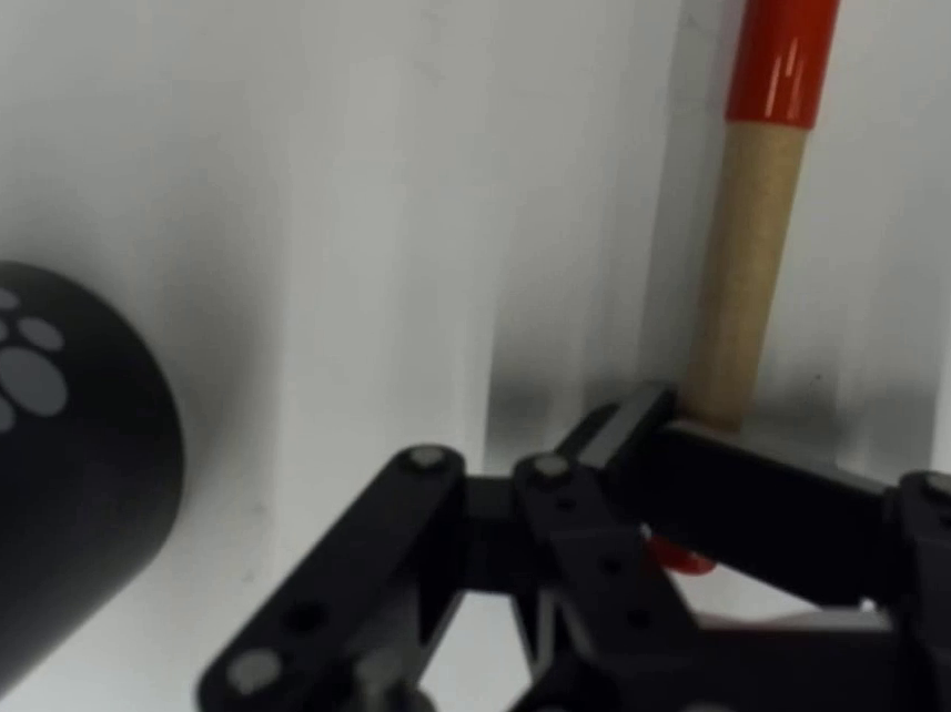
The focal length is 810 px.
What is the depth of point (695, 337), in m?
0.15
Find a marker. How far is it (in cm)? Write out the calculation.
Pixel: (760, 171)
Endpoints: (721, 171), (797, 186)
Apparent size = √((797 − 721)² + (186 − 171)²) = 77 px
Physical size ≈ 1.3 cm
Depth = focal length × physical size / apparent size = 810 × 1.3 / 77 = 13.7 cm
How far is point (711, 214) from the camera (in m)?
0.16
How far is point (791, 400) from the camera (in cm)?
16.1
